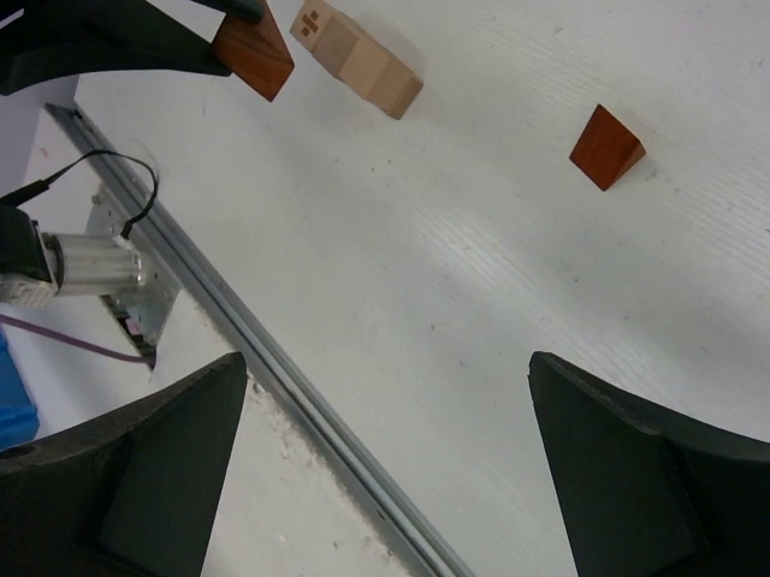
To grab the reddish-brown wedge from the side while staying clear of the tan bar, approach from its left or right side, camera's view?
right
Is the tan bar the wrong answer to 'which is more to the right in this image, the tan bar or the reddish-brown wedge?'
yes
Cropping away the upper part of the picture bit by bit, which of the held block located at 255,54 or the reddish-brown wedge is the last to remain?
the reddish-brown wedge
Of the left or right border of the picture, which does the held block located at 255,54 sit nearer to?
left
